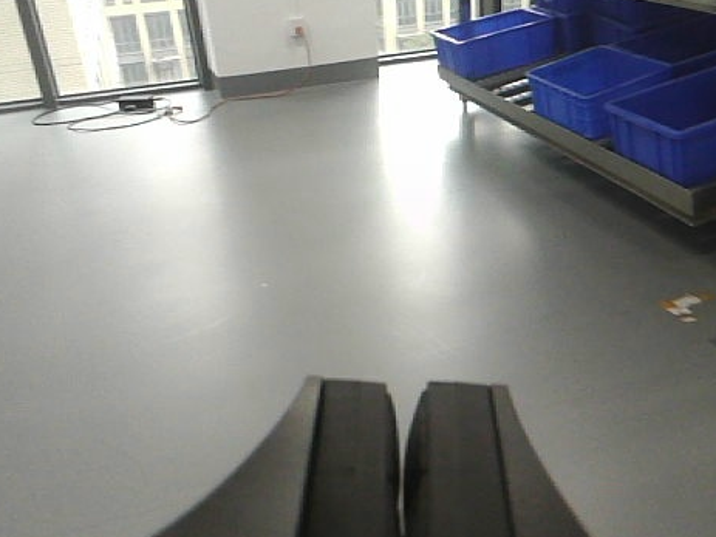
**The spot at pixel (260, 220) is how far from the spot at pixel (608, 76)? Report lengths in metres.**
1.27

**does the spot at pixel (662, 205) sit closer to the lens than the spot at pixel (285, 62) does**
Yep

**Could you tell me how far apart the spot at pixel (14, 98) and the spot at pixel (671, 440) really are? Report lengths in metres.**
3.50

**how far is it the spot at pixel (340, 222) to the spot at pixel (285, 62)
Report lengths in metres.**
1.69

**From where the camera stands, is the spot at pixel (671, 440) or the spot at pixel (340, 222) closer?**
spot at pixel (671, 440)

**Estimate the distance from the camera to the spot at pixel (608, 76). Report lengths in metres.**
2.57

**i need the depth for the spot at pixel (14, 98)
Report lengths in metres.**
3.84

